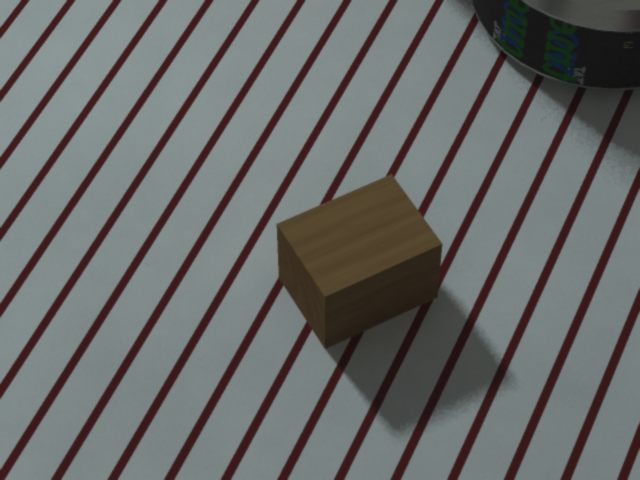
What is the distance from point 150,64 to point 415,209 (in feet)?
0.375

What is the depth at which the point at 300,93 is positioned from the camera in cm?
53.5

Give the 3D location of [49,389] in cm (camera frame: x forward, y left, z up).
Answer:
(47.2, 7.4, -4.1)

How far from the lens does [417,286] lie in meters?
0.479

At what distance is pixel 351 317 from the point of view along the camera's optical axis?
0.473 m

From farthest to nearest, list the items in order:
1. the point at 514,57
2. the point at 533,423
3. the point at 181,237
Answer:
the point at 514,57
the point at 181,237
the point at 533,423

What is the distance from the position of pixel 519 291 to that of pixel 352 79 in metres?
0.093

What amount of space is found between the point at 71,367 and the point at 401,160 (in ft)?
0.389

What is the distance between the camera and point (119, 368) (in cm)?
47.6

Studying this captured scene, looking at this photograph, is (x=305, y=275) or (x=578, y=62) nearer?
(x=305, y=275)

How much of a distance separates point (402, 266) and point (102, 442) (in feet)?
0.307

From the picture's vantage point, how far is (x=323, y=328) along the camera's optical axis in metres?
0.472

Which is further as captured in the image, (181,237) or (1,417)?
(181,237)

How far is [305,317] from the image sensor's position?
48.4 centimetres

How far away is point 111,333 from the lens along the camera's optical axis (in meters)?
0.482

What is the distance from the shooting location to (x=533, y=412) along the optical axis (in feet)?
1.532

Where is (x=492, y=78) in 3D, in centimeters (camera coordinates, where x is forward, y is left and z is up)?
(53.9, -5.4, 5.0)
